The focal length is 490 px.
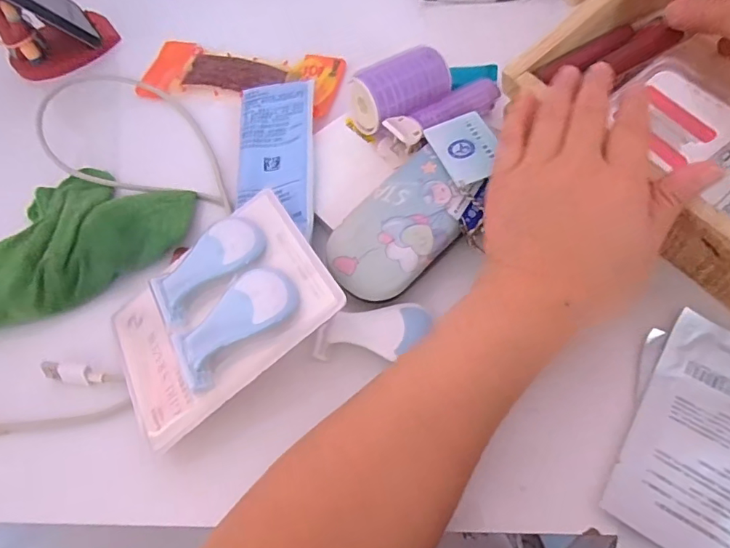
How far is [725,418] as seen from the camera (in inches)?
10.32

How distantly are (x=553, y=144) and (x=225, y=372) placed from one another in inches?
8.47

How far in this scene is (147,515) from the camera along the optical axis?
284mm

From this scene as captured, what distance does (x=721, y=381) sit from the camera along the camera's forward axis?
0.27 metres

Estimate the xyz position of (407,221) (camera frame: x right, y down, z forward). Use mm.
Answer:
(26, -33, 306)

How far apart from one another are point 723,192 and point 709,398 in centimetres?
12.2

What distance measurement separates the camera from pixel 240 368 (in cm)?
26.7

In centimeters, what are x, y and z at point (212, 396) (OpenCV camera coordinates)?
(-8.2, 6.6, 26.9)

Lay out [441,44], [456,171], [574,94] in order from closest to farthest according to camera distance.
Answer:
[574,94], [456,171], [441,44]

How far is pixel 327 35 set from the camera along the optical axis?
1.618 ft

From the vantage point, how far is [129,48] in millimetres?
471

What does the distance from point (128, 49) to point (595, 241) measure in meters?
0.45

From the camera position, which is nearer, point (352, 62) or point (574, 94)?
point (574, 94)

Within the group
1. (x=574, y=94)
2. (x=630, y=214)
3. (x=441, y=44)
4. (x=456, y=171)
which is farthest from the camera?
(x=441, y=44)

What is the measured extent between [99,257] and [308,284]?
0.15m

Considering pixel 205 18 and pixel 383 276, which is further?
pixel 205 18

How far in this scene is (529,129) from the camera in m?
0.28

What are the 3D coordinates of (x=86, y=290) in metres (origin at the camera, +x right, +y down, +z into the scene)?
(-0.183, 0.011, 0.328)

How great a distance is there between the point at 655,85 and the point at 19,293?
0.43m

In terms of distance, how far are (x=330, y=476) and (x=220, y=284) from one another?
0.427 feet

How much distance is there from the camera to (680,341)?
0.28 m

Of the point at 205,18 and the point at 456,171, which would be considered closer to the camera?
the point at 456,171

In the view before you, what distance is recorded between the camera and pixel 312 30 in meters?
0.50
